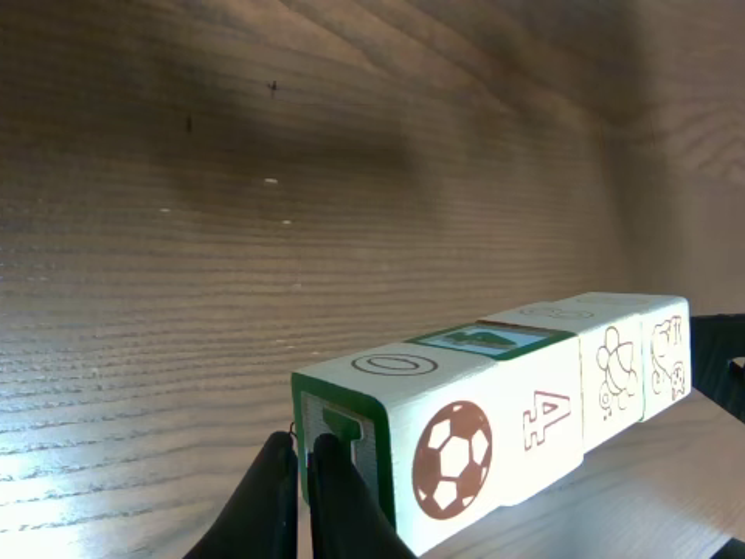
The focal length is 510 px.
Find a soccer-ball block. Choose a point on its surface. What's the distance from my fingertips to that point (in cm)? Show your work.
Where the fingertips would meet: pixel (299, 459), depth: about 9.5 cm
Soccer-ball block: pixel (457, 451), depth: about 9.0 cm
Ahead = object depth - fingertip depth = 9.0 - 9.5 = -0.5 cm
Right of the fingertips: about 2.8 cm
Down from the fingertips: about -0.3 cm
Straight-line distance = sqrt(ahead^2 + right^2 + down^2) = sqrt((-0.5)^2 + 2.8^2 + (-0.3)^2) = 2.9 cm
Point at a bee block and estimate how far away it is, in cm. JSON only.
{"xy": [612, 373], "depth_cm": 12.0}
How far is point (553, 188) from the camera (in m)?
0.32
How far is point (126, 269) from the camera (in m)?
0.17
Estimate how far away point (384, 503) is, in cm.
8.4
